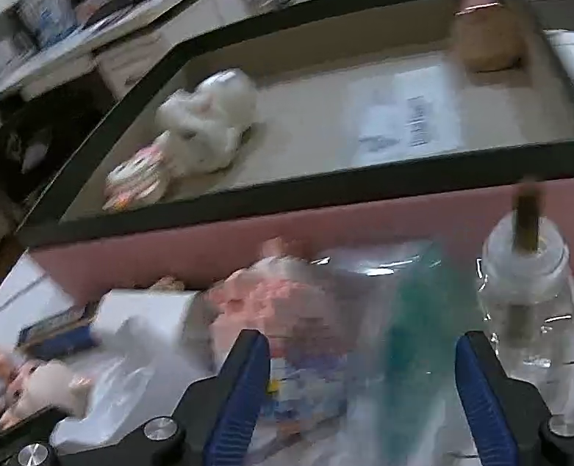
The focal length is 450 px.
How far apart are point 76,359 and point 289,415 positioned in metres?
0.137

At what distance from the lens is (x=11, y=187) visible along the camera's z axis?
1.703 metres

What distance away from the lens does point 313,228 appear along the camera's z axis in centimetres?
15.5

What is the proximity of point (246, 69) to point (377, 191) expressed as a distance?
26.6 centimetres

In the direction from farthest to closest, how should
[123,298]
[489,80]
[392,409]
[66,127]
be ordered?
[66,127]
[489,80]
[123,298]
[392,409]

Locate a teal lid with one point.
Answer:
(408, 350)

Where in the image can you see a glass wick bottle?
(528, 305)

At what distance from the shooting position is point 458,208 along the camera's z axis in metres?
0.134

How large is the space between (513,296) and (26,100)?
78.09 inches

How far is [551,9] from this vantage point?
0.955 metres

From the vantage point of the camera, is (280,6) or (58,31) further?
(58,31)

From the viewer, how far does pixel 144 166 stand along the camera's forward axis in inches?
10.75

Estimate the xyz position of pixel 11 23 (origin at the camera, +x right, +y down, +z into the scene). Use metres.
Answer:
(-1.623, -1.155, 2.029)

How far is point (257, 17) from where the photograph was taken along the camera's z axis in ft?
1.103

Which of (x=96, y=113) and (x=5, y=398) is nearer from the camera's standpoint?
(x=5, y=398)

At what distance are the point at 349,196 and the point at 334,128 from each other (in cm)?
13.7

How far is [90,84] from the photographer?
1.956 m

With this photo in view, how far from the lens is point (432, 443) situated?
12.4 cm

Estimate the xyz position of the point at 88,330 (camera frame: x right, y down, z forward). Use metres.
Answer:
(-0.102, 0.049, 0.212)
